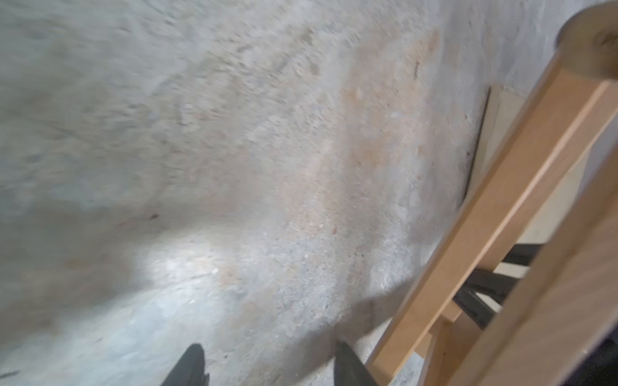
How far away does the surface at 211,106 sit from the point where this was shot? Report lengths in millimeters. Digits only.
105

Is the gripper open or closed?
It's open.

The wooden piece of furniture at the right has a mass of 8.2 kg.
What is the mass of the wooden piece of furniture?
8.2 kg

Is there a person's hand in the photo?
No, there is no hand in view.

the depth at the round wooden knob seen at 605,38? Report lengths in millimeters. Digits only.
86

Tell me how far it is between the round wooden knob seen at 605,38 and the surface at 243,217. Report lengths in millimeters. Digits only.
120

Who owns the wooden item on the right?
Can't tell from the photo.

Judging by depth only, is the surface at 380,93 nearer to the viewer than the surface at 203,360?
no

